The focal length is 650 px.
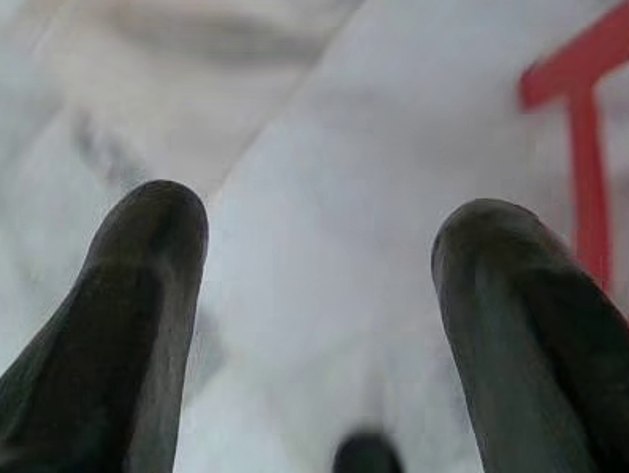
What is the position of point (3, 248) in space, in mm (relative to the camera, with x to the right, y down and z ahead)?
(-335, 13, 670)

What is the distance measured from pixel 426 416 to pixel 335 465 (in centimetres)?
9.8

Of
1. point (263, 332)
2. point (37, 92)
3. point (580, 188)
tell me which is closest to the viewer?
point (580, 188)

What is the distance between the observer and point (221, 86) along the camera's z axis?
2.268 feet

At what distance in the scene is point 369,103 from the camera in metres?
0.679

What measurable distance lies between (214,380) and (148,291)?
584 mm

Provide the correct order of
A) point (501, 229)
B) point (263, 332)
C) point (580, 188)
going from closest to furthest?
point (501, 229) → point (580, 188) → point (263, 332)

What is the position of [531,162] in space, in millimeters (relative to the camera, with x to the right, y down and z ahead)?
(217, -75, 656)

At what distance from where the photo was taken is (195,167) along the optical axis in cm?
67.1

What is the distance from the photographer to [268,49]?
2.297 ft

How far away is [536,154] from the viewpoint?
657 millimetres

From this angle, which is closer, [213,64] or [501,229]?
[501,229]

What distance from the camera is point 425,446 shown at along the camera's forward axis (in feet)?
2.031

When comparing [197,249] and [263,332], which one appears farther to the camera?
[263,332]

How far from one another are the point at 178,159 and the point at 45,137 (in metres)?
0.161

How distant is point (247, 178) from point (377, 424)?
27.5cm

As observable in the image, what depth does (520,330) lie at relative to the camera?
0.243 ft

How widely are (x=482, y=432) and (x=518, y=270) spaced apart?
0.084 ft

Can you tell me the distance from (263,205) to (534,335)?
1.951 feet

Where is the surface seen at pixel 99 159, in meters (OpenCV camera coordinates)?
(-0.235, -0.084, 0.680)

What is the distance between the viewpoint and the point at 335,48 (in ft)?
2.282

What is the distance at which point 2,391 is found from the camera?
0.203 ft
